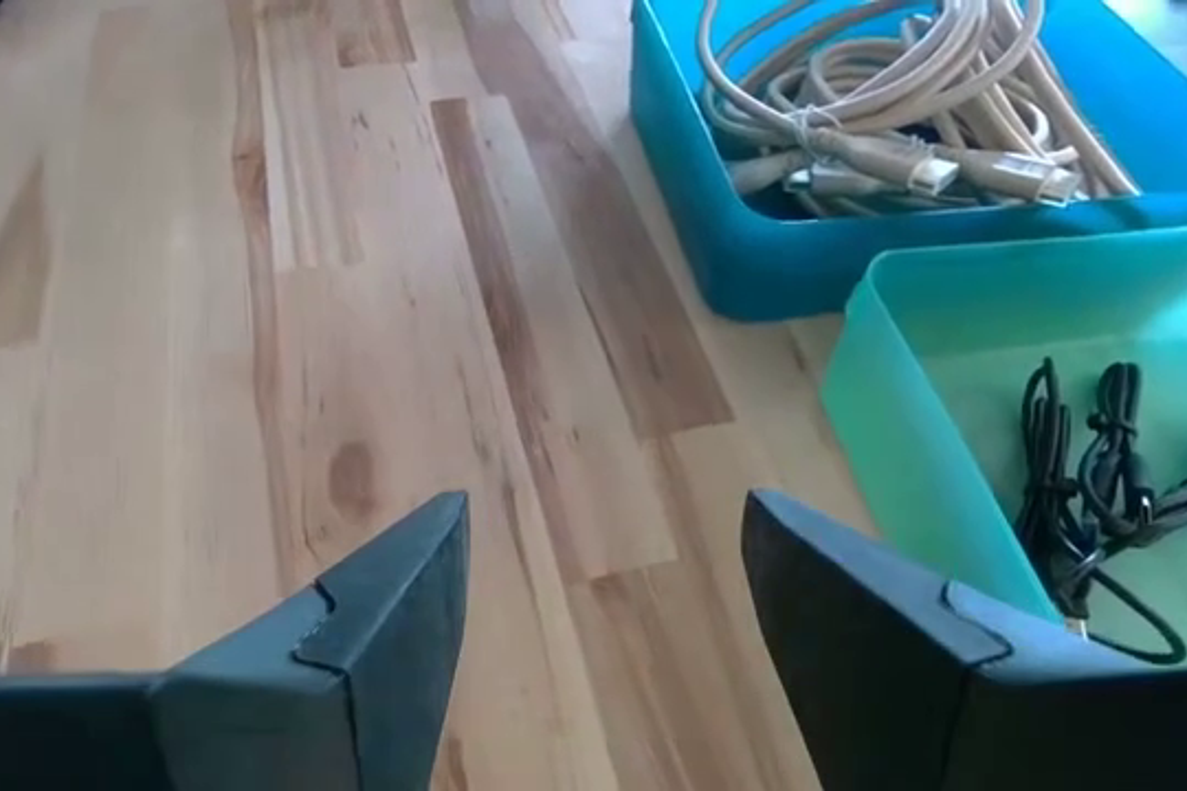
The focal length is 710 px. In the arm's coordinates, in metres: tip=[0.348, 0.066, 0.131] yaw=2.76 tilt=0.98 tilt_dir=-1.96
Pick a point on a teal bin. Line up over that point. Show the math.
Teal bin: pixel (977, 376)
Spot straight below the gripper: (571, 716)
Offset right in the picture ~ 0.181 m
Offset up in the picture ~ 0.143 m
Picture right, in the arm's axes = (cos(yaw), sin(yaw)) = (cos(2.76), sin(2.76)) = (-0.928, 0.372)
Picture up, in the arm's axes = (-sin(yaw), cos(yaw)) = (-0.372, -0.928)
Move = offset right * picture right + offset up * picture up = 0.181 * (-0.928, 0.372) + 0.143 * (-0.372, -0.928) = (-0.221, -0.065) m
Target = tip + move = (0.348, 0.066) + (-0.221, -0.065) = (0.127, 0.001) m
Distance to move = sqrt((-0.221)**2 + (-0.065)**2) = 0.230 m
Lined up to begin with (within 0.02 m)? 0.230 >= 0.02, so no
